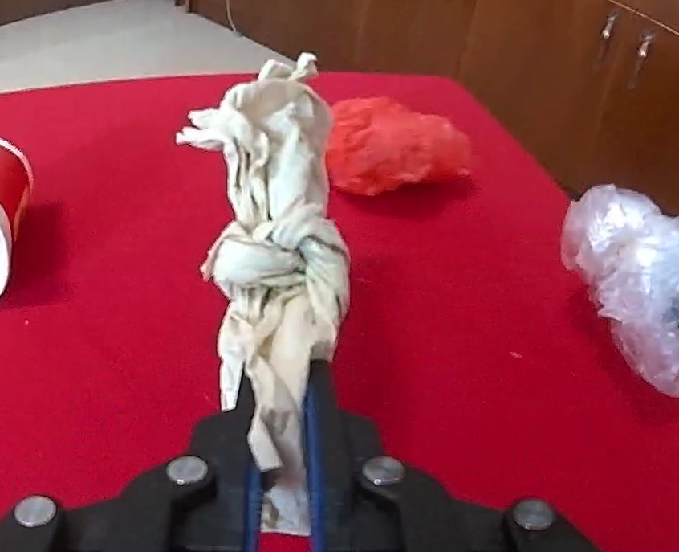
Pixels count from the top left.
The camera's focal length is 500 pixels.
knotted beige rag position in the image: (282, 217)
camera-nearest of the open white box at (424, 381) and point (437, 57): no open white box in view
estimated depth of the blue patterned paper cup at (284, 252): not found
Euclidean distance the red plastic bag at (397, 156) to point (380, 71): 1.28 metres
